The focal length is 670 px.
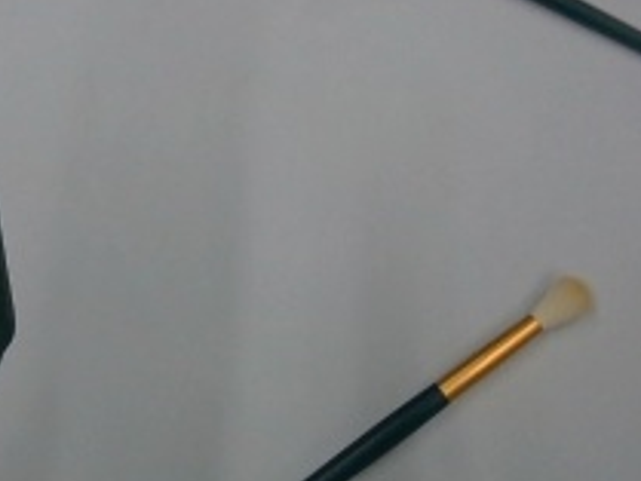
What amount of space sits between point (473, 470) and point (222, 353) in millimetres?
85

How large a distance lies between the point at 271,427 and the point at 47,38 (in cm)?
17.4

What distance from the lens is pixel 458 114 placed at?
0.764ft

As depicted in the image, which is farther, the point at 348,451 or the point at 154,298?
the point at 154,298

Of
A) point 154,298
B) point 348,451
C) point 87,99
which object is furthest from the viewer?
point 87,99

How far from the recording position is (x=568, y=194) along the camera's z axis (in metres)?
0.22

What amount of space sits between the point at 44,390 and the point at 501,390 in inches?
5.78

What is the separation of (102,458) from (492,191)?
0.15 metres

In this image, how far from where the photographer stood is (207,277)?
0.732 feet

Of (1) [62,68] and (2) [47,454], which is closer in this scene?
(2) [47,454]

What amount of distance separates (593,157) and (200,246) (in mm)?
134

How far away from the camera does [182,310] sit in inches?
8.69

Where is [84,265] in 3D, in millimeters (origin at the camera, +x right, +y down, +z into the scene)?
(-83, 9, 228)

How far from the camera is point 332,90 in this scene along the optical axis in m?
0.24

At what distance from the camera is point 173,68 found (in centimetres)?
24.8

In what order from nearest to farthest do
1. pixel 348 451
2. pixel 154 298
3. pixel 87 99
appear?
pixel 348 451 < pixel 154 298 < pixel 87 99

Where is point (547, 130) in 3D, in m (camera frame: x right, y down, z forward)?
(0.076, -0.037, 0.229)

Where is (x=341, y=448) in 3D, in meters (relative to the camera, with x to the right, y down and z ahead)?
(0.006, 0.064, 0.204)

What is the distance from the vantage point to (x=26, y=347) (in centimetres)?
22.1

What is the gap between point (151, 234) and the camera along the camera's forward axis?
229mm

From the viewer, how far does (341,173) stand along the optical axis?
0.23 m

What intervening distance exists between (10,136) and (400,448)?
0.590ft

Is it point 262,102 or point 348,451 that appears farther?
point 262,102
